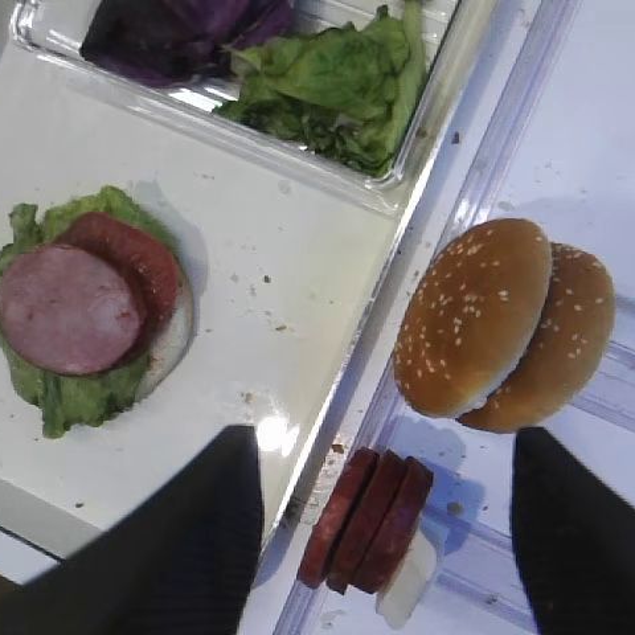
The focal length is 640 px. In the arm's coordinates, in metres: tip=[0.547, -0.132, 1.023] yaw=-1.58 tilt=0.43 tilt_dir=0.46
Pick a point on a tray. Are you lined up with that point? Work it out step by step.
Tray: pixel (287, 241)
Going straight down, the gripper lands at: (449, 390)
Gap right in the image ≈ -0.092 m
Gap up in the image ≈ 0.063 m
Image right, in the arm's axes = (cos(yaw), sin(yaw)) = (cos(-1.58), sin(-1.58)) = (-0.009, -1.000)
Image up, in the arm's axes = (-sin(yaw), cos(yaw)) = (1.000, -0.009)
Move = gap right * image right + gap up * image up = -0.092 * (-0.009, -1.000) + 0.063 * (1.000, -0.009) = (0.064, 0.091) m
Goal = tip + move = (0.547, -0.132) + (0.064, 0.091) = (0.611, -0.041) m
Length of the move = sqrt(0.064^2 + 0.091^2) = 0.111 m
Lined up (within 0.02 m)? 0.111 >= 0.02, so no
